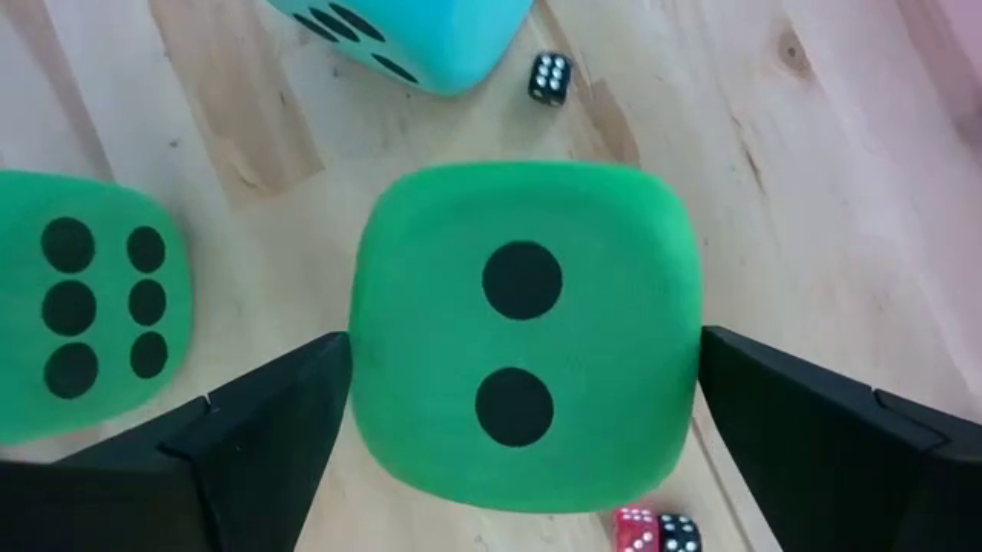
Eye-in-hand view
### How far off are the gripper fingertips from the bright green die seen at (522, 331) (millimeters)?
8 millimeters

